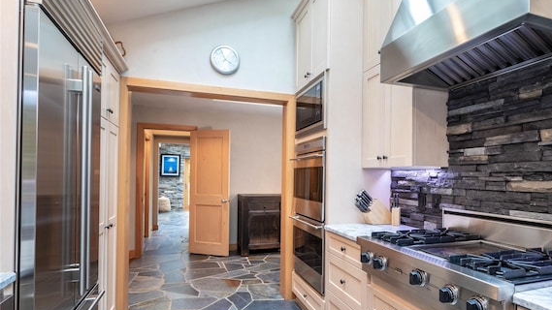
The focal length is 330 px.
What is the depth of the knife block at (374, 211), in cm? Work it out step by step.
Opposite edges: (362, 212), (390, 212)
True size ≈ 23.4 cm
Size in pixels = 390 - 362 = 28 px
Depth = focal length · true size / size in pixels = 330 · 23.4 / 28 = 275.8 cm
